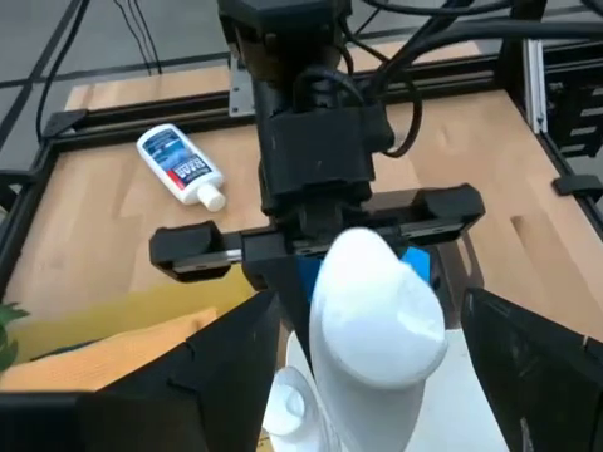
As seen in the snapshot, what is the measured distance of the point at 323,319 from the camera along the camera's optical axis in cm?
8.3

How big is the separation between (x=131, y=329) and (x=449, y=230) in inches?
11.95

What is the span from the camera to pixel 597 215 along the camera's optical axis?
18.36 inches

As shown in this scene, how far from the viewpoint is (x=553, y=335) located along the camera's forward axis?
0.234 ft

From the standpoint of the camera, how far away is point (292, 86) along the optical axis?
0.732 feet

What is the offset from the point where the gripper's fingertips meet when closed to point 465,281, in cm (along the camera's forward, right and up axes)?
(29.1, 14.8, -3.6)

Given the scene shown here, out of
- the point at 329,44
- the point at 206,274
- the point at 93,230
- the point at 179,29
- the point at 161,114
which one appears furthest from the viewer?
the point at 179,29

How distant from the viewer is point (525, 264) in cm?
44.1

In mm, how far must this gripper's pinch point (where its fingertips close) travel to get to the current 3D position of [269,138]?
110

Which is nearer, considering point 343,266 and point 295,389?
point 343,266

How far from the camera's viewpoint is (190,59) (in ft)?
7.705

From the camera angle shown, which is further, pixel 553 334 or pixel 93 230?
pixel 93 230

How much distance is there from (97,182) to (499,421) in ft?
2.075

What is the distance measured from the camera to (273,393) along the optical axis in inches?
8.68

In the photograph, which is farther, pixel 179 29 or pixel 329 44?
pixel 179 29

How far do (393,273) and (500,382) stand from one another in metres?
0.033

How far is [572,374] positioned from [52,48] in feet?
10.534

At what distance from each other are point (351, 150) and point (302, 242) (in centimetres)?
6.1

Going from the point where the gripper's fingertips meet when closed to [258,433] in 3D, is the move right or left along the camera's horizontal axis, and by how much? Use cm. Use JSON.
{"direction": "left", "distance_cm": 2.7}

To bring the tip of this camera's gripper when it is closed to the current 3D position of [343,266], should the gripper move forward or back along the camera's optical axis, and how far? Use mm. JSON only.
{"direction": "back", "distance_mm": 21}

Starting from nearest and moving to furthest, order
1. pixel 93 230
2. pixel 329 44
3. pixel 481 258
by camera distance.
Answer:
pixel 329 44 → pixel 481 258 → pixel 93 230

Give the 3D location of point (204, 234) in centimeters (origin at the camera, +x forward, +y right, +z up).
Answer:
(22.6, -5.2, -0.5)

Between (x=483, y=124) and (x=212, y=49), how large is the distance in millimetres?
2154

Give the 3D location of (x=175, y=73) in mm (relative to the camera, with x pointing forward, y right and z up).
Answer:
(752, -226, 276)

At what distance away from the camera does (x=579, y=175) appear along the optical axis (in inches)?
19.58

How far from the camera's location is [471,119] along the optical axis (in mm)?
592

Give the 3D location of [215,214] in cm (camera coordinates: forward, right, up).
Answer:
(54.6, -11.2, 1.6)
